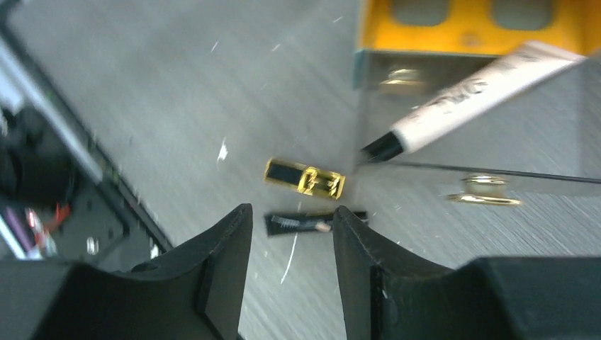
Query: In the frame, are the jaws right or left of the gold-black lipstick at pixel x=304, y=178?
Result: left
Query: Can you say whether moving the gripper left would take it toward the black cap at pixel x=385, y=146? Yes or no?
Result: no
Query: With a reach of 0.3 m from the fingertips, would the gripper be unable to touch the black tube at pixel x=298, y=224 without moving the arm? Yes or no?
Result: no
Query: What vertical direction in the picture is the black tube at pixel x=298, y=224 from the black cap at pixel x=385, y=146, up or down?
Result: down
